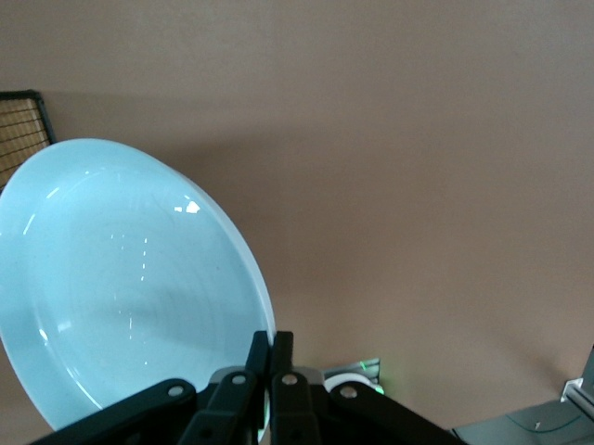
### By what amount is point (109, 387) deeper than point (77, 163)?
4.1 cm.

### What's the distance to the plate located at (121, 288) from the camera position?
19.7 cm.

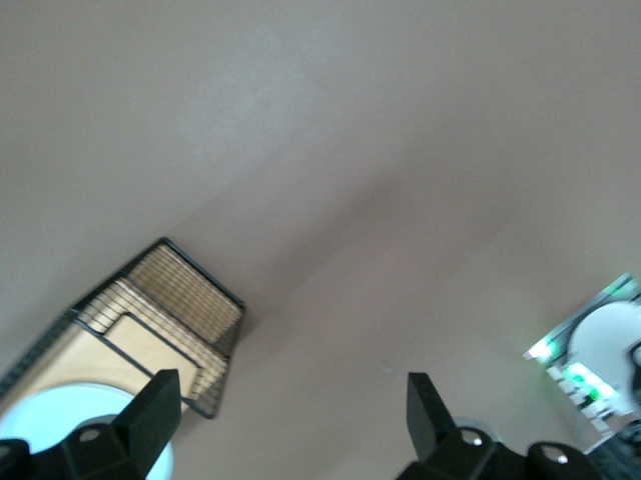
### What's the distance to point (386, 411) from the camera position?
66.4 cm.

